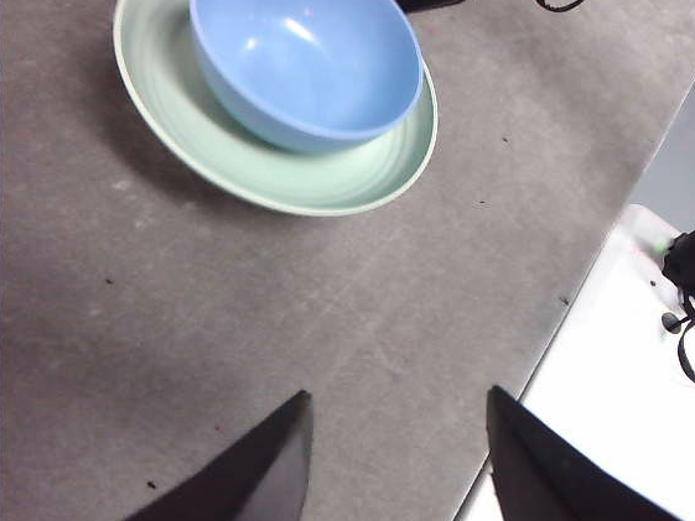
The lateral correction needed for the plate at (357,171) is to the left.
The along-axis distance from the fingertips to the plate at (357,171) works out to 31.9 cm.
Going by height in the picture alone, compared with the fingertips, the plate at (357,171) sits higher.
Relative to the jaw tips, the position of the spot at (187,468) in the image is lower.
